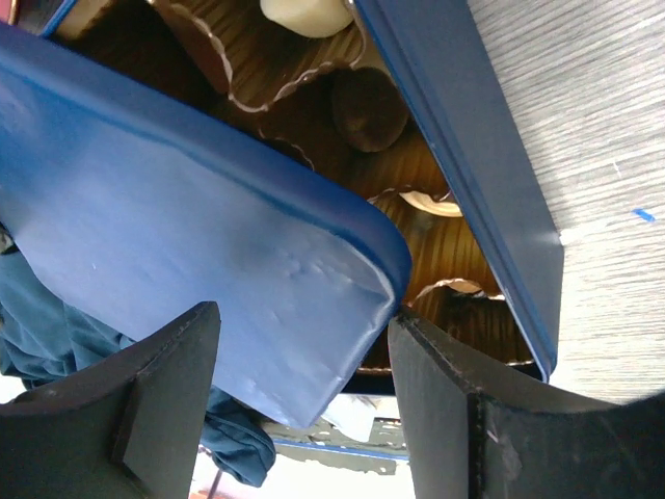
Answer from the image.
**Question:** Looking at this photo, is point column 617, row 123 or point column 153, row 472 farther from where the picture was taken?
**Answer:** point column 617, row 123

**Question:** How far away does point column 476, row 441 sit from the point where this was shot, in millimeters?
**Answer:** 71

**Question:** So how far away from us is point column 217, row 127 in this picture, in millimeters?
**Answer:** 111

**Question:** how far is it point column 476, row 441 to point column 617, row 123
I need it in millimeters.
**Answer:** 120

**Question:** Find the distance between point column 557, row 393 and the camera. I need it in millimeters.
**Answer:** 74

